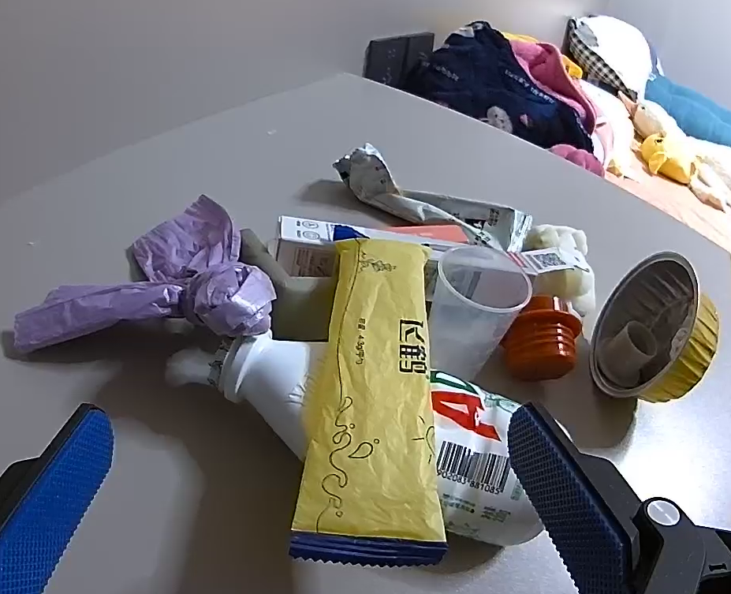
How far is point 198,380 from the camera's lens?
0.691ft

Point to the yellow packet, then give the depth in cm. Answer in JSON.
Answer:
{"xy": [369, 404], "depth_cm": 16.1}

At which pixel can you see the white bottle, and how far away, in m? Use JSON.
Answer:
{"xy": [468, 475], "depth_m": 0.163}

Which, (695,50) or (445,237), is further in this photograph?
(695,50)

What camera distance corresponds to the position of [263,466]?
186mm

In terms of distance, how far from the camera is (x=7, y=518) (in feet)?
0.193

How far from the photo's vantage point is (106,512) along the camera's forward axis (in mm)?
155

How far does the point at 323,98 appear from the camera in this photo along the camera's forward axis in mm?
486

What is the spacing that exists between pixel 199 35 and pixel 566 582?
45.2 centimetres

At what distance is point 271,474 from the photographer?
0.606 ft

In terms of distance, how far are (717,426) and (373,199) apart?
0.278 meters

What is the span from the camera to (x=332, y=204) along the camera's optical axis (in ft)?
1.092

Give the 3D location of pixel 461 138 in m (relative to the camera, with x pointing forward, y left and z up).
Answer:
(0.462, -0.098, 0.156)

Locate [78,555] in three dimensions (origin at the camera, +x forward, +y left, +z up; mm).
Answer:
(140, 104, -98)

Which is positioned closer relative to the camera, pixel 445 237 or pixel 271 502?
pixel 271 502

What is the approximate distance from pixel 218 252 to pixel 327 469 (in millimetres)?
139

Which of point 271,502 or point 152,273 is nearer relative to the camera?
point 271,502

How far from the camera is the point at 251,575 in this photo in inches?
6.00

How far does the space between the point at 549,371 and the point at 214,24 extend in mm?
376
